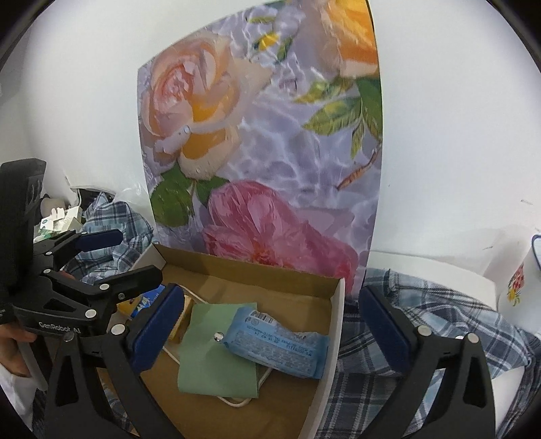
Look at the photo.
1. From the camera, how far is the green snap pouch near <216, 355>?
The distance between the lens and the green snap pouch near <216, 355> is 15.1 cm.
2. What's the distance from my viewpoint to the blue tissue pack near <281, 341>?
In camera coordinates, the blue tissue pack near <281, 341> has a depth of 14.0 cm.
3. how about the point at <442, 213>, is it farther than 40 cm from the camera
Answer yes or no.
No
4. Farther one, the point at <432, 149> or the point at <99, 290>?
Looking at the point at <432, 149> and the point at <99, 290>, the one further back is the point at <432, 149>.
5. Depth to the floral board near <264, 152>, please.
The picture puts the floral board near <264, 152> at a depth of 16.8 cm.
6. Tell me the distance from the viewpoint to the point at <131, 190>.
The distance from the camera to the point at <131, 190> is 36.1 cm.
